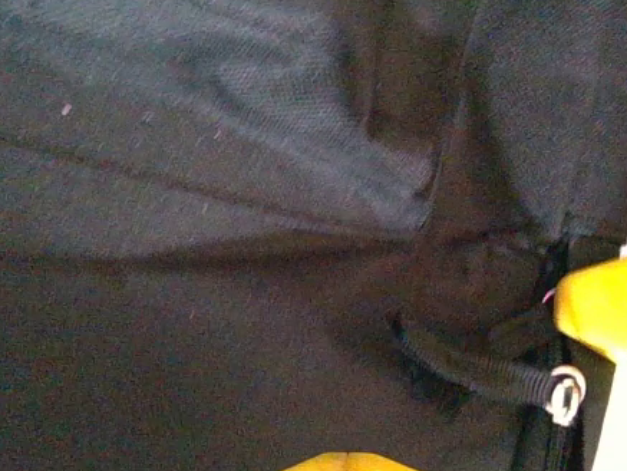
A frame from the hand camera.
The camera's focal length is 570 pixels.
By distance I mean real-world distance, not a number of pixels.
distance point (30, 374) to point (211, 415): 4.1 centimeters
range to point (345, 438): 14.7 centimeters
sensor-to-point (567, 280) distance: 15.3 centimeters
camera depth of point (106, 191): 13.3 centimeters
